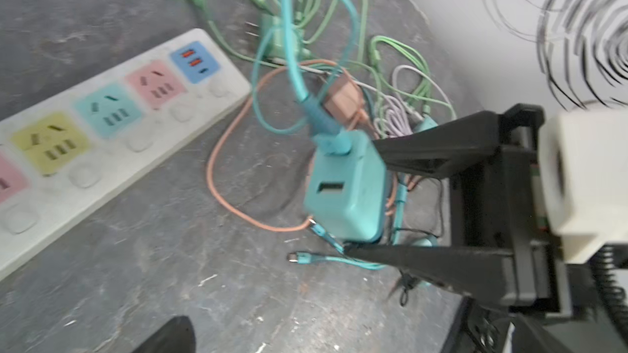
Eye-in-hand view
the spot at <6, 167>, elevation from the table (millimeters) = 30
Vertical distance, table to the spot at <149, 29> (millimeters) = 0
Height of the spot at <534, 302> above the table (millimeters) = 231
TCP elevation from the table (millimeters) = 240
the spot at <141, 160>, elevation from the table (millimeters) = 30
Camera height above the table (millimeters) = 330
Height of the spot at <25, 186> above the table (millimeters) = 30
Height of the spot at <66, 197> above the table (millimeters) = 30
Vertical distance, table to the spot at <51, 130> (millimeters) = 30
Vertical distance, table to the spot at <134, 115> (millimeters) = 30
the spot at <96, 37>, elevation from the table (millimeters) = 0
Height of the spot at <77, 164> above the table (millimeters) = 30
